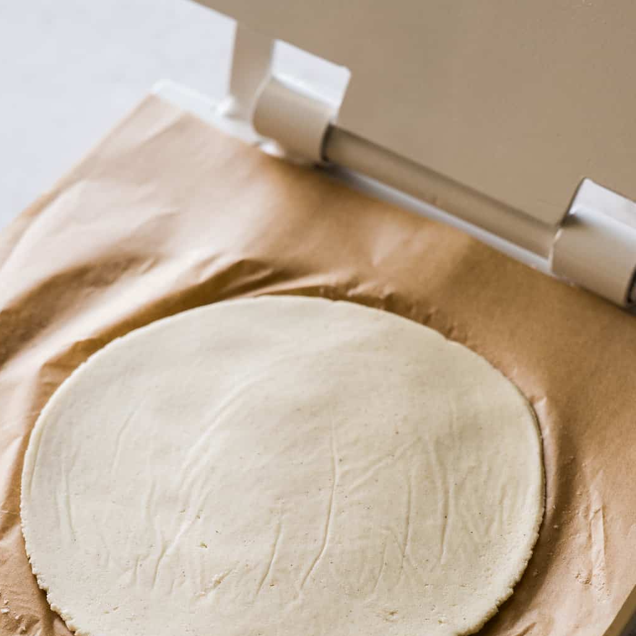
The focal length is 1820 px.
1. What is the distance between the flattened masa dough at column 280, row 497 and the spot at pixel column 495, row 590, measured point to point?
6.5 cm
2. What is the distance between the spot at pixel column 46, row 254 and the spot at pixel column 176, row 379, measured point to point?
6.8 cm
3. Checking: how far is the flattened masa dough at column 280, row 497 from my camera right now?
50.9 cm
